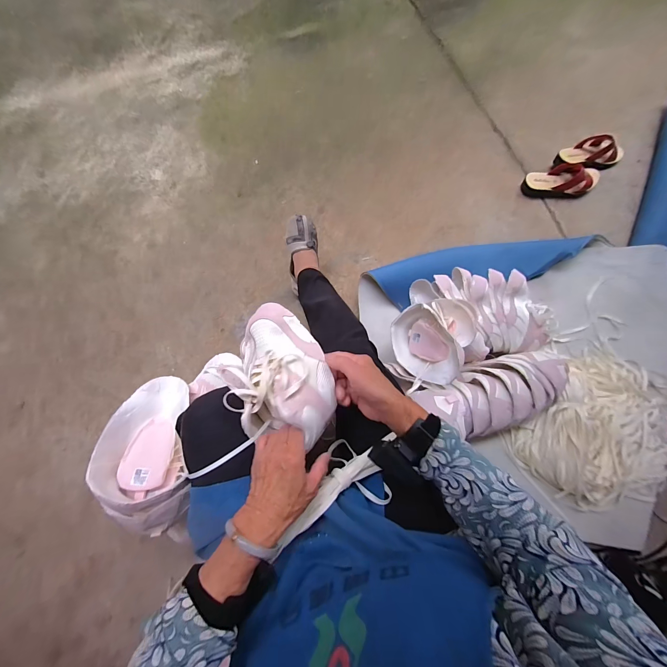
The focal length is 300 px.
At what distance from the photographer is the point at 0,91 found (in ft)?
3.667

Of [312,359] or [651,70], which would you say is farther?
[651,70]

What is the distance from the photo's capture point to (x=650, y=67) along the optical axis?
1.044 meters

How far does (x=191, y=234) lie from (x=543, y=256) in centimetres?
106.4

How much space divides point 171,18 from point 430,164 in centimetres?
133.8

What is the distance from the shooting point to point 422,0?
1.291m

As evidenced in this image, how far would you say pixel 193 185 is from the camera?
40.43 inches

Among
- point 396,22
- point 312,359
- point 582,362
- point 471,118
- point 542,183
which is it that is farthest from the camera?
point 396,22

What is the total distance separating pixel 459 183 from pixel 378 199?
0.992ft

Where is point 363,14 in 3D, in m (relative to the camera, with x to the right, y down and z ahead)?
(0.122, -1.294, 1.211)

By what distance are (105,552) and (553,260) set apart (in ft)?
4.618

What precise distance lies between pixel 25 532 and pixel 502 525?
1140 millimetres

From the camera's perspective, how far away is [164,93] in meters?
1.175

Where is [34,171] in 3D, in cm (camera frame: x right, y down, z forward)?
(-104.3, -56.7, 104.3)

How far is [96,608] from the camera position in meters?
0.714

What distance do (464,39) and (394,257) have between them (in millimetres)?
1063

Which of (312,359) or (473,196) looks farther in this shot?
(473,196)

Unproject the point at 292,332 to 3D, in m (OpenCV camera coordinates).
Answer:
(-0.059, -0.001, 0.434)

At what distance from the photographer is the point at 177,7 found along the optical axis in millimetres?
1318

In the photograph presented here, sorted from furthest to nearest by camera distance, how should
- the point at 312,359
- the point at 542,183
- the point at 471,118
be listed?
the point at 471,118
the point at 542,183
the point at 312,359

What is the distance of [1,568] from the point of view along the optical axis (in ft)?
2.521

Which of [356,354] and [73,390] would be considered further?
[73,390]

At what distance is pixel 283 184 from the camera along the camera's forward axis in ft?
3.445
